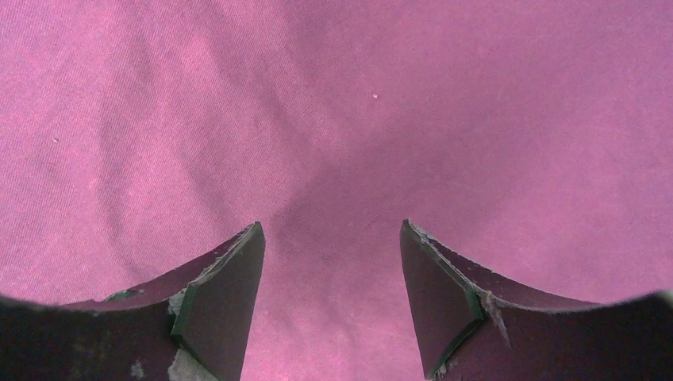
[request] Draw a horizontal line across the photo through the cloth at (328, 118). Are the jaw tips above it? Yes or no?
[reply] no
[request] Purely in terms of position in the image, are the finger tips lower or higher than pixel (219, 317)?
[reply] higher
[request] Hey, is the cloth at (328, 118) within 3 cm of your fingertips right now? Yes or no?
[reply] no
